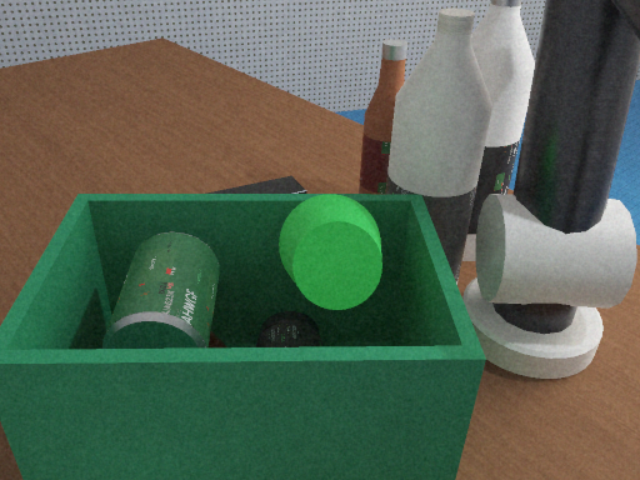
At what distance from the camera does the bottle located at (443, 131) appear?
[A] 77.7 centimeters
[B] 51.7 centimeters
[B]

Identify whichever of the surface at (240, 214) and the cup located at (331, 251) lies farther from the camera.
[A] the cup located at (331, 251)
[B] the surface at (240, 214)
[B]

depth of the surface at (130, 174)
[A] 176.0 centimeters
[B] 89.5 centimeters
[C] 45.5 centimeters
[B]

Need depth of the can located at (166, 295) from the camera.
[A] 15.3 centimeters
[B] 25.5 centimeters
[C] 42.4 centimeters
[C]

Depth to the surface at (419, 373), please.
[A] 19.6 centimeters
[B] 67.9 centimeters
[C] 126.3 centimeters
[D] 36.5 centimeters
[D]

